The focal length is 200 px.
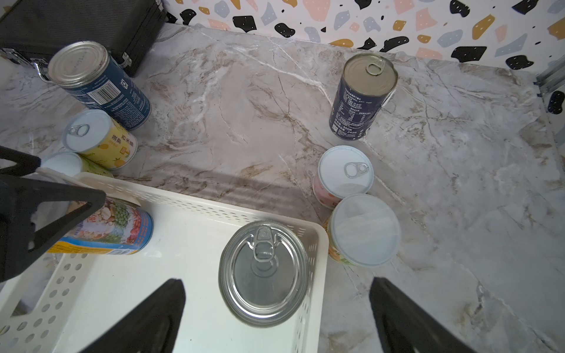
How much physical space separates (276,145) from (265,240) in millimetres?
197

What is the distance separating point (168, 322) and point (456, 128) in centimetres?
48.2

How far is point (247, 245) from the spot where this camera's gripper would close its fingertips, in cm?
10.7

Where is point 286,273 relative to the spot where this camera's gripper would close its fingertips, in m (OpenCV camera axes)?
(0.007, 0.035, 0.090)

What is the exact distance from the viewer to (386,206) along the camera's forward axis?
22.7cm

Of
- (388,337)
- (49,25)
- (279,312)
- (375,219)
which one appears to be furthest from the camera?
(49,25)

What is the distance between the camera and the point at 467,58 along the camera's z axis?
430 mm

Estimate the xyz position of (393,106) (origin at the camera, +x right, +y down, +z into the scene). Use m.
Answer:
(0.222, -0.124, 0.382)

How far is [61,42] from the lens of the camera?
1.274ft

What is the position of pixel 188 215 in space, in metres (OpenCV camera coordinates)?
(-0.144, 0.060, 0.317)

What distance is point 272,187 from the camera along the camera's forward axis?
0.332 metres

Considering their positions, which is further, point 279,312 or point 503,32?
point 503,32

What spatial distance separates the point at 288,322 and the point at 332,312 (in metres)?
0.060

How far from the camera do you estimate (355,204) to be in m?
0.232

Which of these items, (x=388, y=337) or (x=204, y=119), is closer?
(x=388, y=337)

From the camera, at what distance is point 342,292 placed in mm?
274

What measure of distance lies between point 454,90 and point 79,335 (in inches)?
28.36

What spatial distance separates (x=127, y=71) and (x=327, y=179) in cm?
45.5

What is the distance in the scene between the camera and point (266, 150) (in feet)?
1.171

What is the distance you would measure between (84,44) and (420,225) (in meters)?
0.581

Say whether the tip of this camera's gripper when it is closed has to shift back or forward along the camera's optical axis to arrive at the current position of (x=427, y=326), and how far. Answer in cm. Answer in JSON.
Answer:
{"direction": "back", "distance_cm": 2.9}

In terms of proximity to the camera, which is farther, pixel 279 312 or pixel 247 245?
pixel 247 245

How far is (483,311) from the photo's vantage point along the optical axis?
0.261 metres

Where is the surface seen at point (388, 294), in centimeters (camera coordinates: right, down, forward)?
(4.7, 4.7, 8.5)

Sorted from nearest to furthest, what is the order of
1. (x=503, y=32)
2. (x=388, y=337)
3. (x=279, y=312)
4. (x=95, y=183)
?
(x=388, y=337) → (x=279, y=312) → (x=95, y=183) → (x=503, y=32)

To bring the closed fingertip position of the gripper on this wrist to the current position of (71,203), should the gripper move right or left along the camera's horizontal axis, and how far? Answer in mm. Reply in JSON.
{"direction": "left", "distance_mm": 193}

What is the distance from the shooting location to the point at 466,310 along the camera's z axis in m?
0.262
